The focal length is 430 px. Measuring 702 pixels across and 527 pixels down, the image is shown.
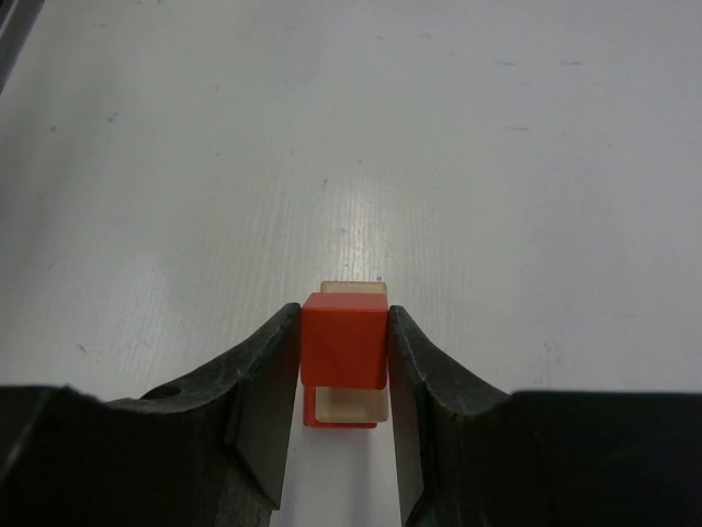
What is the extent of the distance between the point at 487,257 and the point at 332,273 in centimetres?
10.1

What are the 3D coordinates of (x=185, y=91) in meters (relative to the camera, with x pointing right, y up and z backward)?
(-0.129, 0.125, -0.316)

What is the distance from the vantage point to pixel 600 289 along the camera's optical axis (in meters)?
0.278

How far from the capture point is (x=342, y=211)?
0.288 m

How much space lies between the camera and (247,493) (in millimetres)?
81

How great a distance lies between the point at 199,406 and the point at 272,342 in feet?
0.139

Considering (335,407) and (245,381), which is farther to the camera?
(335,407)

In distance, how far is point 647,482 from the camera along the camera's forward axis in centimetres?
2.9

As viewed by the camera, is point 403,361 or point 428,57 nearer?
point 403,361

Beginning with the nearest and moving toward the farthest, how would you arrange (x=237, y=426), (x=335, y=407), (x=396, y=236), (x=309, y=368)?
(x=237, y=426)
(x=309, y=368)
(x=335, y=407)
(x=396, y=236)

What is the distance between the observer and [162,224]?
0.907 feet

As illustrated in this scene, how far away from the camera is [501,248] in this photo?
0.285 m

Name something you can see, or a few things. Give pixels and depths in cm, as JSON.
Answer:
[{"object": "red cube", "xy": [344, 340], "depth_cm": 14.4}]

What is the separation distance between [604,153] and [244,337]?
289mm

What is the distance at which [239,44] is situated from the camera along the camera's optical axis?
0.336m

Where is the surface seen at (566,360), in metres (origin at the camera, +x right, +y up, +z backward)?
(0.125, -0.061, -0.259)

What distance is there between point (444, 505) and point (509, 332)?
0.217 meters

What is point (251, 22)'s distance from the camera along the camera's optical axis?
0.346 metres
